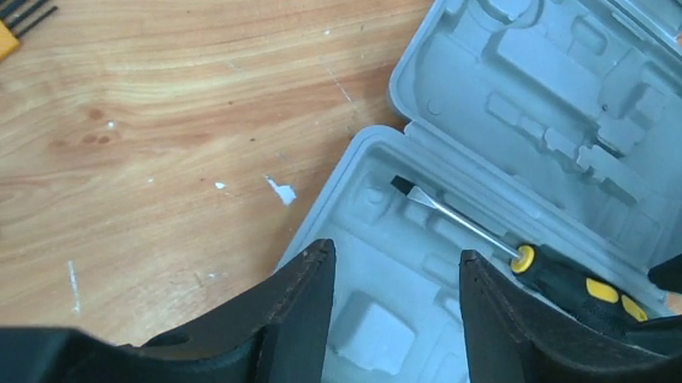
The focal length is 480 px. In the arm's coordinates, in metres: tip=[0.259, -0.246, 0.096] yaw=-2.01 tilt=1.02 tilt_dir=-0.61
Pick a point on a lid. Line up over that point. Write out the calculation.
Lid: at (560, 77)
Going straight down, the gripper lands at: (353, 256)
Error right in the picture ≈ 0.102 m
Error up in the picture ≈ 0.094 m
Picture right, in the arm's axes = (cos(yaw), sin(yaw)) = (cos(-2.01), sin(-2.01)) = (-0.425, -0.905)
Picture up, in the arm's axes = (-sin(yaw), cos(yaw)) = (0.905, -0.425)
Move = error right × picture right + error up × picture up = 0.102 × (-0.425, -0.905) + 0.094 × (0.905, -0.425) = (0.042, -0.132) m
Goal = tip + move = (0.259, -0.246) + (0.042, -0.132) = (0.301, -0.378) m
Length of the move = √(0.042² + (-0.132)²) = 0.139 m
Already lined up (within 0.02 m)? 0.139 ≥ 0.02, so no
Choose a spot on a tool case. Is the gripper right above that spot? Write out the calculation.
Tool case: at (566, 125)
Going straight down, the gripper lands at: (353, 256)
Error right in the picture ≈ 0.110 m
Error up in the picture ≈ 0.072 m
Picture right, in the arm's axes = (cos(yaw), sin(yaw)) = (cos(-2.01), sin(-2.01)) = (-0.425, -0.905)
Picture up, in the arm's axes = (-sin(yaw), cos(yaw)) = (0.905, -0.425)
Move = error right × picture right + error up × picture up = 0.110 × (-0.425, -0.905) + 0.072 × (0.905, -0.425) = (0.018, -0.130) m
Goal = tip + move = (0.259, -0.246) + (0.018, -0.130) = (0.277, -0.376) m
Length of the move = √(0.018² + (-0.130)²) = 0.131 m
Lined up (within 0.02 m)? 0.131 ≥ 0.02, so no
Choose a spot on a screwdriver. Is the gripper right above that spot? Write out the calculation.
Screwdriver: at (604, 308)
Going straight down, the gripper lands at: (353, 256)
Error right in the picture ≈ 0.121 m
Error up in the picture ≈ -0.022 m
Picture right, in the arm's axes = (cos(yaw), sin(yaw)) = (cos(-2.01), sin(-2.01)) = (-0.425, -0.905)
Picture up, in the arm's axes = (-sin(yaw), cos(yaw)) = (0.905, -0.425)
Move = error right × picture right + error up × picture up = 0.121 × (-0.425, -0.905) + (-0.022) × (0.905, -0.425) = (-0.071, -0.100) m
Goal = tip + move = (0.259, -0.246) + (-0.071, -0.100) = (0.188, -0.346) m
Length of the move = √((-0.071)² + (-0.100)²) = 0.123 m
Lined up (within 0.02 m)? 0.123 ≥ 0.02, so no
